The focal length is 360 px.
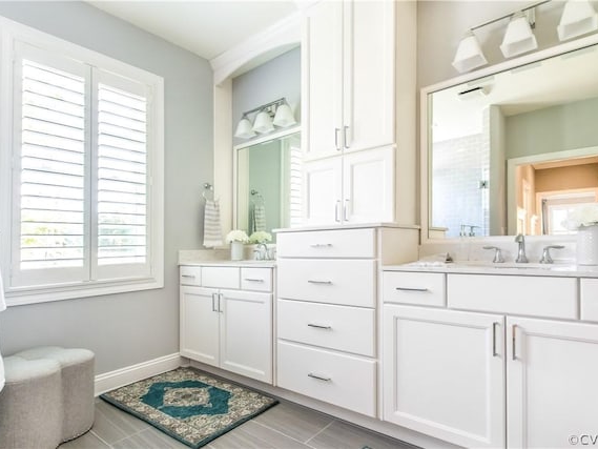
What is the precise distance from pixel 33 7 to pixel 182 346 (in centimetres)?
261

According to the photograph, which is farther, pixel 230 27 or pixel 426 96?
pixel 230 27

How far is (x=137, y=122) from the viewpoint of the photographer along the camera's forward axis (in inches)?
111

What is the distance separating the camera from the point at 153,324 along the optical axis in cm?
288

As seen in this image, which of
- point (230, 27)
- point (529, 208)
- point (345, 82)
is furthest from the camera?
point (230, 27)

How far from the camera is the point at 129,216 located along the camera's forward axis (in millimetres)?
2738

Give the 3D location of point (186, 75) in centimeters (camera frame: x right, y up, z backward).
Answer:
(-100, 133, -320)

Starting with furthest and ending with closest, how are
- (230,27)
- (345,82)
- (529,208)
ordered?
(230,27), (345,82), (529,208)

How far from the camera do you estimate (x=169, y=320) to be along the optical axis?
2994mm

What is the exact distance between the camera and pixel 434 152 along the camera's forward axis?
7.49 feet

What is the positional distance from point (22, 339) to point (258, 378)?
147 cm

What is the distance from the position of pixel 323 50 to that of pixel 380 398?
215 cm

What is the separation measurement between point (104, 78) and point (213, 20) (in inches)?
36.7

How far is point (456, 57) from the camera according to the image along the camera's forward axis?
2.10 metres

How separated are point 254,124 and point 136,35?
45.0 inches

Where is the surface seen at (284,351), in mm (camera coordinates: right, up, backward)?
(-93, -802, -2268)

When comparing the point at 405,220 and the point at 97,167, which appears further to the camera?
the point at 97,167

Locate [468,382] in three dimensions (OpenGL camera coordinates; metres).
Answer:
(0.75, -0.70, -1.59)

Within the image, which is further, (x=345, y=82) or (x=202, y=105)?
(x=202, y=105)

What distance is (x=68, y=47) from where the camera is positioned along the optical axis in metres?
2.46

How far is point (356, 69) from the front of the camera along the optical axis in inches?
88.6

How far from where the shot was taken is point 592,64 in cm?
181

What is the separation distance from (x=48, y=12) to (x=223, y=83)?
1.44 meters
